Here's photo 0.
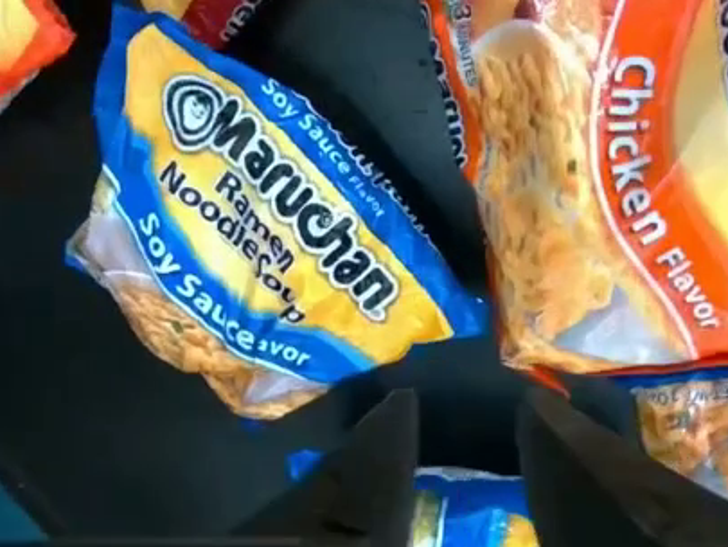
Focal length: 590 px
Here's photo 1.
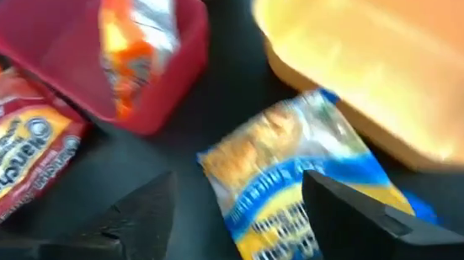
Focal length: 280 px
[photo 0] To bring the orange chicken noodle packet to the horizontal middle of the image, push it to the left.
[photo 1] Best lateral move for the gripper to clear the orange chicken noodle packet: right.
